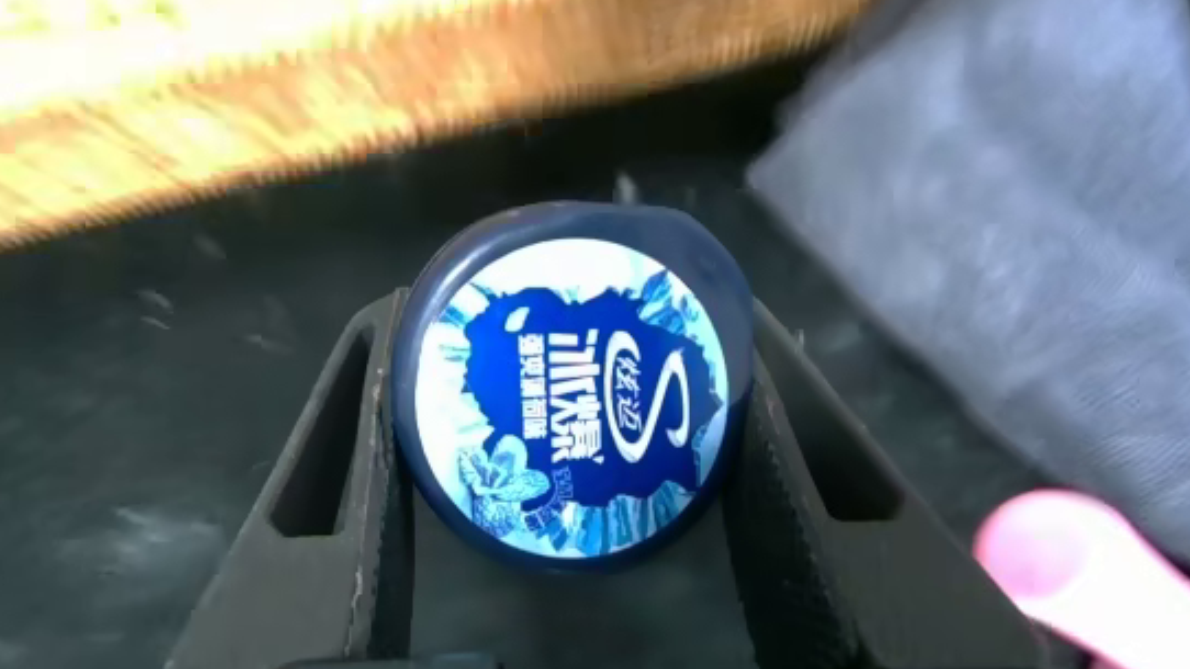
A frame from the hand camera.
Taking the dark grey cloth at pixel x=982, y=172 as the fixed target, in which direction, right or left, must the dark blue jar travel within the frame? -> Right
Moving the dark grey cloth at pixel x=982, y=172 so it sits at the dark blue jar: farther from the camera, or closer to the camera? -> Closer
Which way in the image, up or down, should the robot move the dark blue jar to put it at the dark grey cloth at pixel x=982, y=172? -> Up
I need to know whether the dark blue jar is narrow enough for fingers that open to 3.6in. Is it? -> Yes
